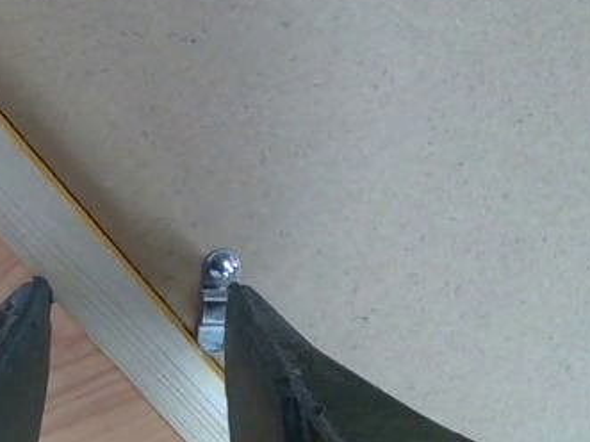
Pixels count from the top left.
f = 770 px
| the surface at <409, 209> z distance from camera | 17.5 centimeters |
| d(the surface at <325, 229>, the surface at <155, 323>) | 4.2 centimeters |
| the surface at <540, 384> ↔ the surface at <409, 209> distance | 5.8 centimeters |
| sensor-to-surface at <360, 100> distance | 16.4 centimeters |
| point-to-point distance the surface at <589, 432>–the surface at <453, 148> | 8.4 centimeters |
